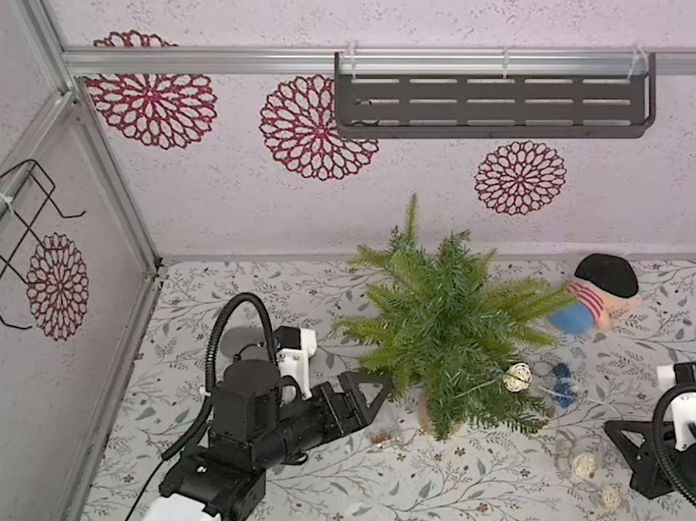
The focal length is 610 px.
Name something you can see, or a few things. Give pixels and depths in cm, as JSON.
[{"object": "small green christmas tree", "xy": [446, 328], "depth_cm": 76.9}, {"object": "plush doll striped shirt", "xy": [603, 286], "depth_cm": 109.1}]
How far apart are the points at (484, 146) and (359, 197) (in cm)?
25.0
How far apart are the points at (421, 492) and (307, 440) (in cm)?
30.4
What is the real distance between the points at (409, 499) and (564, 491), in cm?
23.6
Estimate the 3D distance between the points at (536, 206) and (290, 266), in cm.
50.0
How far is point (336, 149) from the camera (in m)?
1.091
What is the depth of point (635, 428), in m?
0.694
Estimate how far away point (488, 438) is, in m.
0.985
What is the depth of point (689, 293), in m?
1.191
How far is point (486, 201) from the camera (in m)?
1.197
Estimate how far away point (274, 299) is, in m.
1.179
